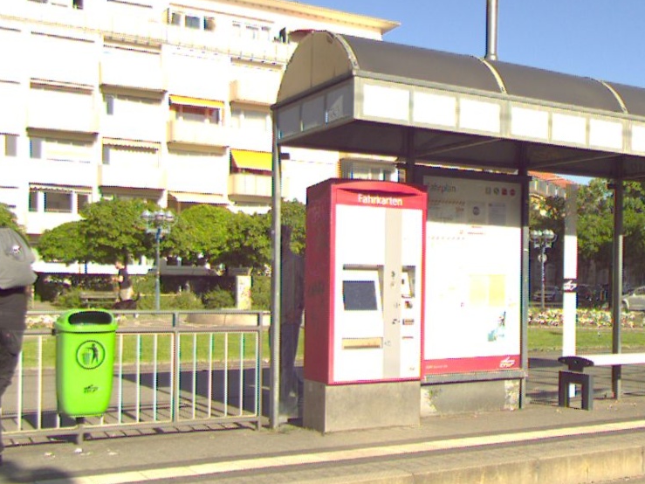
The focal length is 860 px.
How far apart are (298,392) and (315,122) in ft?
6.93

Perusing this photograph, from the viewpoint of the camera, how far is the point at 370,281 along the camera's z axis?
23.0ft

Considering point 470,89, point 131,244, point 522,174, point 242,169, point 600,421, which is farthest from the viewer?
point 242,169

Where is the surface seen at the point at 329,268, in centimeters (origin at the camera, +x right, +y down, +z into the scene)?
(7, 20, 672)

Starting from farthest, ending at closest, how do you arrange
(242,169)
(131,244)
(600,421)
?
(242,169) → (131,244) → (600,421)

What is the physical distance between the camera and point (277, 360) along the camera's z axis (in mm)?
8018

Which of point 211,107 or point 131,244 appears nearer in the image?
point 131,244

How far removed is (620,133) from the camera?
23.2 feet

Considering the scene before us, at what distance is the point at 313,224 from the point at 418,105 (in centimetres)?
130

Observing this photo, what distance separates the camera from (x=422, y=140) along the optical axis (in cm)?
783

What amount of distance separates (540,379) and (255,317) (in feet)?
15.3

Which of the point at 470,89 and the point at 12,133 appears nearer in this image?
the point at 470,89

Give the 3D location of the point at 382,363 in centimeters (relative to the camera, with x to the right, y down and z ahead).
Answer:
(50, 95, 693)

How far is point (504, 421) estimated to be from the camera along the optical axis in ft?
22.8

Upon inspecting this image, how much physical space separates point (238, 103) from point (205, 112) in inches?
85.1

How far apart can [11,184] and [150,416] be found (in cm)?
4394

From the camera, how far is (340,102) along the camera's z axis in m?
5.95

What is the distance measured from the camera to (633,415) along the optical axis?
7134 mm

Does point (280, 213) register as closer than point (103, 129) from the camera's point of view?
Yes

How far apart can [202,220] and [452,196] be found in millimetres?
36972

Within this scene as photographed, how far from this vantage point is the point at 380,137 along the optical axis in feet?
25.0

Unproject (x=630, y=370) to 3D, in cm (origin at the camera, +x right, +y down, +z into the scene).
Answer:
(427, 171, 1157)

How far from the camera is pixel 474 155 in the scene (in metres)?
8.04
